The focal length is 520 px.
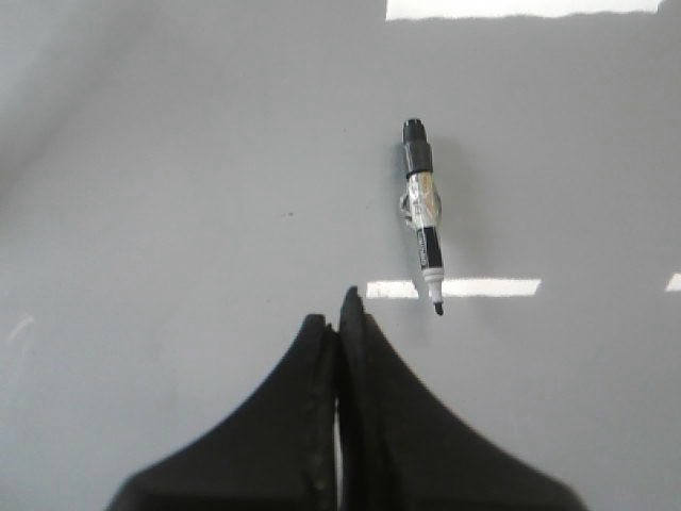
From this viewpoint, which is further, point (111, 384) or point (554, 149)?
point (554, 149)

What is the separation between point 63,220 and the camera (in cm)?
37.8

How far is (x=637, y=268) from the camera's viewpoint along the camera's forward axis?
1.235ft

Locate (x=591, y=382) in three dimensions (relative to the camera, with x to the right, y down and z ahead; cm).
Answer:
(17.0, 10.3, 35.9)

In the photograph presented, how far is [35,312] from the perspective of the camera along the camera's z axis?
1.192ft

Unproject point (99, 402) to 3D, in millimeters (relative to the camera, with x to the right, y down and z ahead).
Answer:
(-162, 115, 352)

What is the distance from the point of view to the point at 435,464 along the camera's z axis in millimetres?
64

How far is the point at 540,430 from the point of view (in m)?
0.352

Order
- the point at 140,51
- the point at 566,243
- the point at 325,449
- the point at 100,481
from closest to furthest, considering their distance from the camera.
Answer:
1. the point at 325,449
2. the point at 100,481
3. the point at 566,243
4. the point at 140,51

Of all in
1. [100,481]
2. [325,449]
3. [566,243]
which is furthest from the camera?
[566,243]

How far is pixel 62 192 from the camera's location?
0.382 metres

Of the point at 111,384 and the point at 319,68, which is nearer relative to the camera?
the point at 111,384

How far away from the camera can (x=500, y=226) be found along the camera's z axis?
0.383 metres

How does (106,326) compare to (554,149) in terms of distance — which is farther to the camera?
(554,149)

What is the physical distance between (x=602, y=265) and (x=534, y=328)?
6.9cm

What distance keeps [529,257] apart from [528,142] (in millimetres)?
89

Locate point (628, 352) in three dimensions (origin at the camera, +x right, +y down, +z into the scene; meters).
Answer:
(0.198, 0.084, 0.363)

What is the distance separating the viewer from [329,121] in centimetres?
39.9

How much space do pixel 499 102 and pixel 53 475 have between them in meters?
0.408

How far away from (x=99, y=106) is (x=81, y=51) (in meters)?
0.050

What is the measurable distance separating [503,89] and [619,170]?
105mm

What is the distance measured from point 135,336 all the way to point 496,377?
249 millimetres

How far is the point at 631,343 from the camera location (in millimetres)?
364
